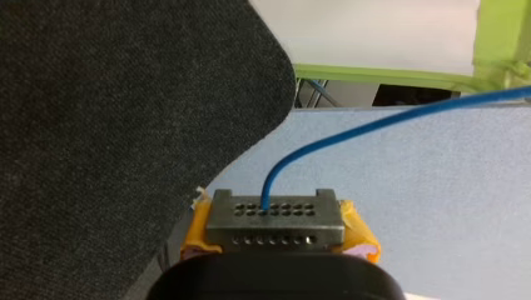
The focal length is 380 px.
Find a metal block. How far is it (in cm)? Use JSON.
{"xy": [299, 226], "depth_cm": 10.9}
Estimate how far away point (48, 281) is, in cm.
35.9
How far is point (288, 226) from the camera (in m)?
0.109
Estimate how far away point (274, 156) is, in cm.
52.9
